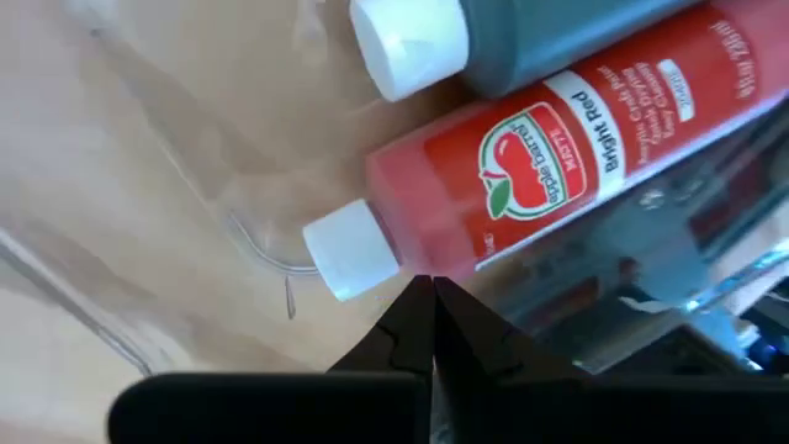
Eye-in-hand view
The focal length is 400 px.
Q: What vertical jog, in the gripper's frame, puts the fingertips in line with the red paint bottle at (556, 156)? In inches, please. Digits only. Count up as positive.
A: 1.3
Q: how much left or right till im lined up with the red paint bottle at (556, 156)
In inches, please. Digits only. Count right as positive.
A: 1.4
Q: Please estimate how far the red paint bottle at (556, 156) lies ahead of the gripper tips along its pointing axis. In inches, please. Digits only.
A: 0.7
